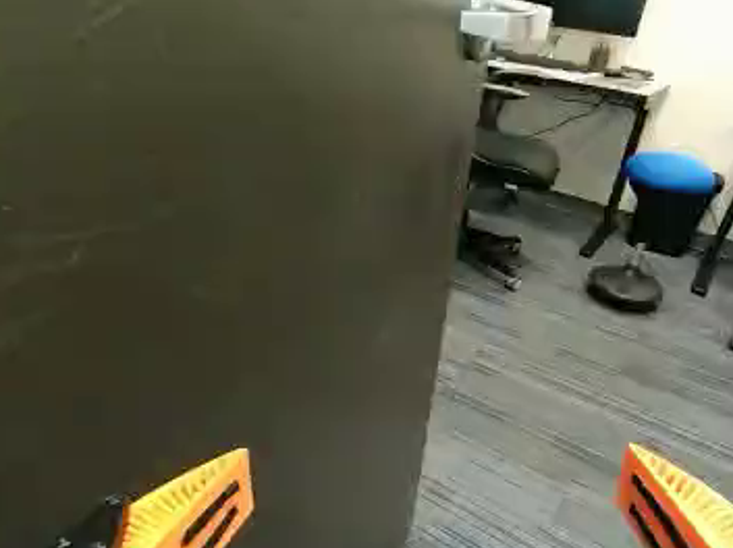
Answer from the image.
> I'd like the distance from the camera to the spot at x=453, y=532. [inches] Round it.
The camera is 41 in from the spot at x=453, y=532.
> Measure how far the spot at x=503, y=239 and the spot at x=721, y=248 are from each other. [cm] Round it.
Close to 108 cm.
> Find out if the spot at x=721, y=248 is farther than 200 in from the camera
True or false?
false
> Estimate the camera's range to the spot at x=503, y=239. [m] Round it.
2.35 m from the camera.
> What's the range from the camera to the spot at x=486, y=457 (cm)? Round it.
About 125 cm from the camera.
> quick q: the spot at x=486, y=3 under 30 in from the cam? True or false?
true
